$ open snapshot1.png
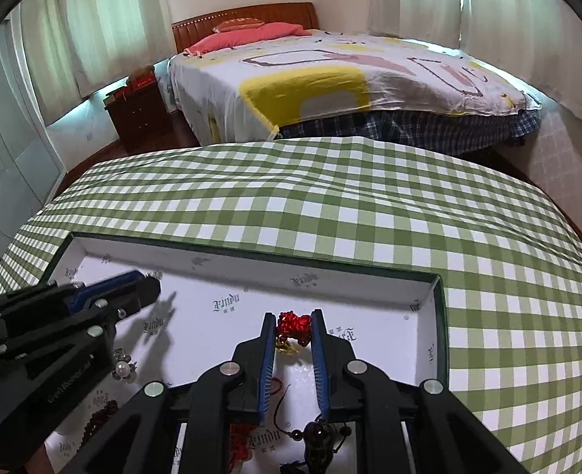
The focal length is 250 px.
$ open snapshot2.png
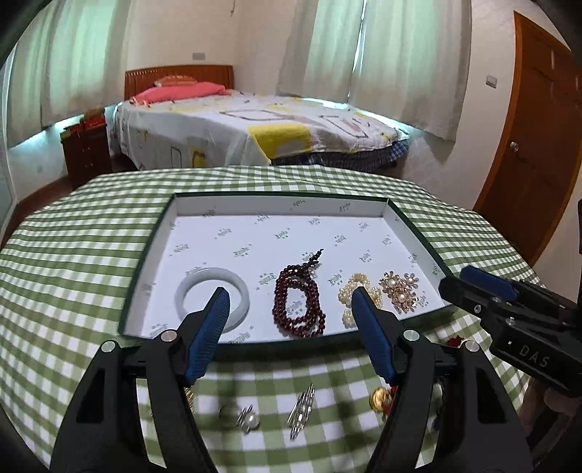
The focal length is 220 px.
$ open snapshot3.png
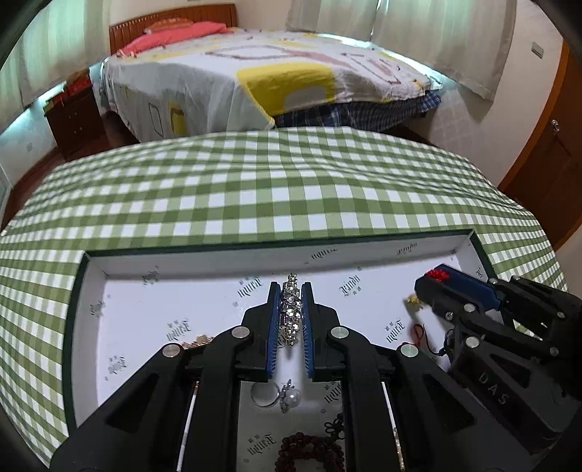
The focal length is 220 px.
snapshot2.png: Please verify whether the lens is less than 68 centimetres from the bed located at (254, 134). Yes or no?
yes
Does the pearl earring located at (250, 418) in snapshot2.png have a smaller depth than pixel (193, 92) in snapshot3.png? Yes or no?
yes
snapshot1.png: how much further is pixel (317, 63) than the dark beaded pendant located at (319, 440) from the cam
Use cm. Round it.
31 centimetres
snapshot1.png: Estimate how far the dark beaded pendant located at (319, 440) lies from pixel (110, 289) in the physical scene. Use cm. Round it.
14 centimetres
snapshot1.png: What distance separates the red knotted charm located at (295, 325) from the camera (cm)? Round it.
11 centimetres
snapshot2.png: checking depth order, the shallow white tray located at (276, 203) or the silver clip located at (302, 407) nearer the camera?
the silver clip
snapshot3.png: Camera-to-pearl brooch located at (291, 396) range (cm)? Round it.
11 centimetres
